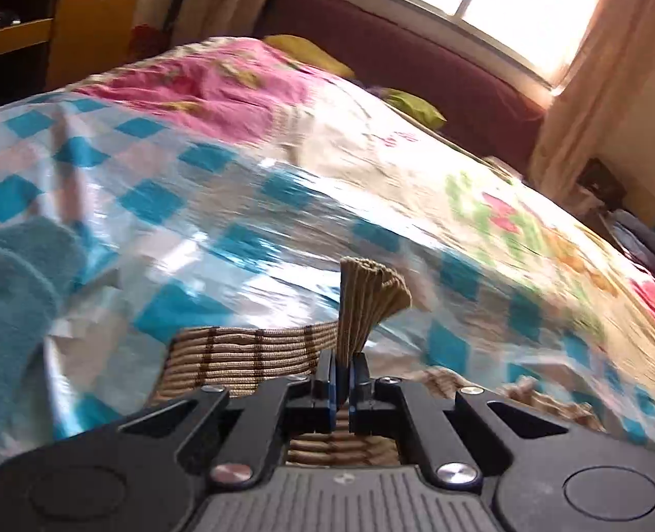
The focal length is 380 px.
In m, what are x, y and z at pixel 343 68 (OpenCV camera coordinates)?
(0.069, -0.947, 1.661)

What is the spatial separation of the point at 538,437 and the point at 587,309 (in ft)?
1.992

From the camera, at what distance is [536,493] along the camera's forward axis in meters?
0.048

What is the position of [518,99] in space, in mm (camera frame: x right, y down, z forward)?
(983, -872, 1676)

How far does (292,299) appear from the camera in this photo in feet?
1.028

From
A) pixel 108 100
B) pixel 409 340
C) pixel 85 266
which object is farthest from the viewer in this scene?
pixel 108 100

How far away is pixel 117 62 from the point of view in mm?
1001

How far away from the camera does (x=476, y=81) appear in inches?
66.20

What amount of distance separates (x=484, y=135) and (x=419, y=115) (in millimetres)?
453

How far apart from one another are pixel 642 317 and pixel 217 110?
3.395 feet

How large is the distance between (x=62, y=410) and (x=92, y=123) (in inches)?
14.58

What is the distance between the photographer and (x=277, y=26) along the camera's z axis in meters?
1.752

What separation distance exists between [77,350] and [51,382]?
0.030 m

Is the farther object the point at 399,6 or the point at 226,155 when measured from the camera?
the point at 399,6

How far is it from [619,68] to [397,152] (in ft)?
5.668

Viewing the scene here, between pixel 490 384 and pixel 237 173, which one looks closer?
pixel 490 384

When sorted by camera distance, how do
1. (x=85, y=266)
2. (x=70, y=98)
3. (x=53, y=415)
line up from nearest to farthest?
(x=53, y=415) → (x=85, y=266) → (x=70, y=98)

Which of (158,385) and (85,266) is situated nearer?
(158,385)

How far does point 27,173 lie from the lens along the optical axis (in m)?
0.279

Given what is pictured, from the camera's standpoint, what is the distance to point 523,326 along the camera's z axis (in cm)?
42.8

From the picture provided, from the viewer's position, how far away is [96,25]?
0.816 meters

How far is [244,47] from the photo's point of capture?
0.836 meters

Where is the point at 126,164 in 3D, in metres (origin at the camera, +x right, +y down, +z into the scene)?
(-0.219, -0.110, 0.364)
